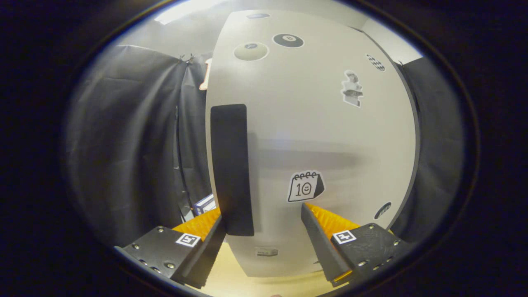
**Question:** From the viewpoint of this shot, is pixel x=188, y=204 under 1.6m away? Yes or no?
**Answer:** yes

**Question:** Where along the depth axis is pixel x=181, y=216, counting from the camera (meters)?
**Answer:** Approximately 0.715m.

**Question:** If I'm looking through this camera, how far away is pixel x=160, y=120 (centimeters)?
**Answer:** Depth: 59.2cm.

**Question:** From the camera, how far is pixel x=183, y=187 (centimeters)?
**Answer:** Maybe 72.8cm.

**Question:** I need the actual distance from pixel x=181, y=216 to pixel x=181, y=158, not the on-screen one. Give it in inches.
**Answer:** roughly 19.0in

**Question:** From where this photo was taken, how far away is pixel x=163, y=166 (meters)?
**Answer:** 0.630m, roughly.

